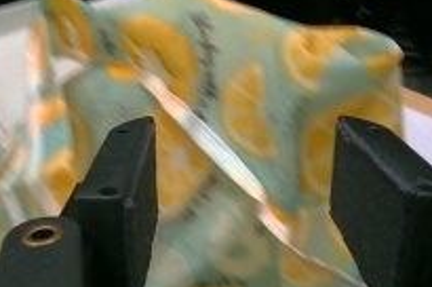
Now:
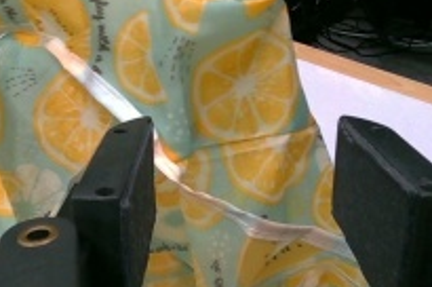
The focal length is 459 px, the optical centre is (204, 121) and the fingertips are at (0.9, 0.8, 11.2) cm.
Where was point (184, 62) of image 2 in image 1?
[299, 120]
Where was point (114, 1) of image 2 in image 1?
[226, 48]
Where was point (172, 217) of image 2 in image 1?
[266, 271]
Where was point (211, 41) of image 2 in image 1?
[328, 99]
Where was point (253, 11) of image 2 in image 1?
[374, 71]
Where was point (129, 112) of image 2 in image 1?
[233, 163]
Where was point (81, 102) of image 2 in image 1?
[170, 141]
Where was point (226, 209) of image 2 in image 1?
[338, 278]
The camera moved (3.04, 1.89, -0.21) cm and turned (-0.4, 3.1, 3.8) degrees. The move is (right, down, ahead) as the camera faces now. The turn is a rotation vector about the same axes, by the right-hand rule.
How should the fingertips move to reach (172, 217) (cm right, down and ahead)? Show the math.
Match in image 1: (266, 271)
Lens distortion: small
With the camera's turn undone = (266, 271) rotated by (0.4, -3.1, -3.8) degrees = (250, 263)
Parallax in x = 250 - 172 = 78 px
Pixels from centre = 250 - 204 = 46 px
Depth = (focal length * move right - pixels from centre * move ahead) / parallax = (459 * 3.04 - 46 * (-0.21)) / 78 = (1395.36 - (-9.66)) / 78 = 1405.02 / 78 = 18.0 cm
Right of the camera = (x - centre x) * depth / focal length = (172 - 204) * 18.0 / 459 = -1.3 cm
Down from the camera = (y - centre y) * depth / focal length = (217 - 121) * 18.0 / 459 = 3.8 cm
From the fingertips = (right, down, depth) - fingertips = (-1.3, 3.8, 18.0) - (0.9, 0.8, 11.2) = (-2.2, 3.0, 6.8) cm
Would closing now pinch that exact spot? no
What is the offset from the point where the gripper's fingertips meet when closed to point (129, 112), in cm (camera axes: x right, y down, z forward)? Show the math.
Match in image 1: (233, 163)
Lens distortion: small
With the camera's turn undone = (233, 163) rotated by (0.4, -3.1, -3.8) degrees = (211, 159)
Parallax in x = 211 - 129 = 82 px
Pixels from centre = 211 - 204 = 7 px
Depth = (focal length * move right - pixels from centre * move ahead) / parallax = (459 * 3.04 - 7 * (-0.21)) / 82 = (1395.36 - (-1.47)) / 82 = 1396.83 / 82 = 17.0 cm
Right of the camera = (x - centre x) * depth / focal length = (129 - 204) * 17.0 / 459 = -2.8 cm
Down from the camera = (y - centre y) * depth / focal length = (112 - 121) * 17.0 / 459 = -0.3 cm
From the fingertips = (right, down, depth) - fingertips = (-2.8, -0.3, 17.0) - (0.9, 0.8, 11.2) = (-3.7, -1.1, 5.8) cm
Would closing now pinch that exact spot? no
